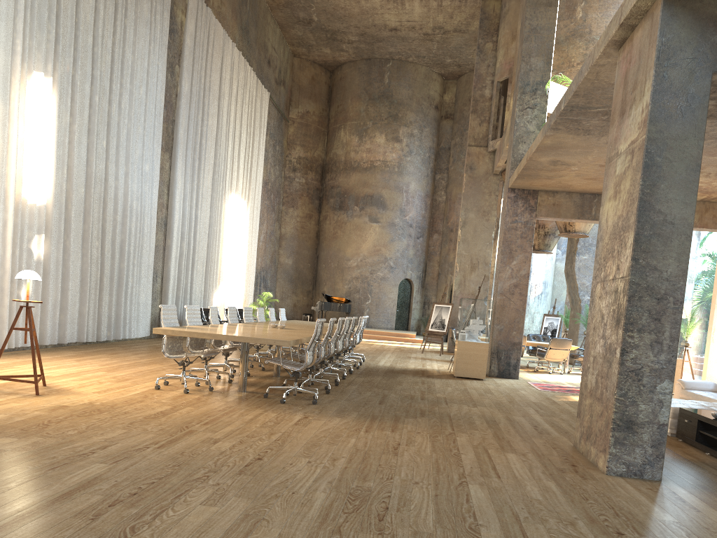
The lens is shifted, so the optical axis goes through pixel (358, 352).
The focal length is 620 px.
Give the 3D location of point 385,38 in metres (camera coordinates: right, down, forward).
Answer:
(1.04, -12.08, 23.67)

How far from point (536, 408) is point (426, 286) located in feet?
64.7

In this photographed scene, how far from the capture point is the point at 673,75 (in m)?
4.83

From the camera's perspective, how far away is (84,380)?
25.0ft

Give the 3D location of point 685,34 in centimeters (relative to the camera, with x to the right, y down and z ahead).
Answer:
(255, -248, 480)

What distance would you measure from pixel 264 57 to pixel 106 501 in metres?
21.9

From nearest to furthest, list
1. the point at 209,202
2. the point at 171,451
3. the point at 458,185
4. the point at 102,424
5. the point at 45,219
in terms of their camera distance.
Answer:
the point at 171,451 < the point at 102,424 < the point at 45,219 < the point at 209,202 < the point at 458,185

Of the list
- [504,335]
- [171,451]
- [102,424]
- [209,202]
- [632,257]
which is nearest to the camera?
[171,451]

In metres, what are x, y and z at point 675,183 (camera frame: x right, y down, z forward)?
(2.51, -1.33, 4.88)

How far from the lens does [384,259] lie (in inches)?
1033

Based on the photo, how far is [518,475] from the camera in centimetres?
481

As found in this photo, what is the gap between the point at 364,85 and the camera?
84.9 feet

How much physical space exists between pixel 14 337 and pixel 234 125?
1176cm

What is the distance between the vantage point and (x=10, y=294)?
9.55 meters

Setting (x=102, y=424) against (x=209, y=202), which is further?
(x=209, y=202)

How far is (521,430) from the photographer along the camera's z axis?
6.81 m

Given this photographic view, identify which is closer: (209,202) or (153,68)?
(153,68)

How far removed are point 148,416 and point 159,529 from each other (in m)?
2.90

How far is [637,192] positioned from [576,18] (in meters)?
12.4

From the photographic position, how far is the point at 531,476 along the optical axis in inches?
189

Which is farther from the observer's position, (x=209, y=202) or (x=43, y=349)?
(x=209, y=202)

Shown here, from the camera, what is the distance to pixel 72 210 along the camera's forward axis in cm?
1086

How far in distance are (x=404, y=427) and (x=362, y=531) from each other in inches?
122
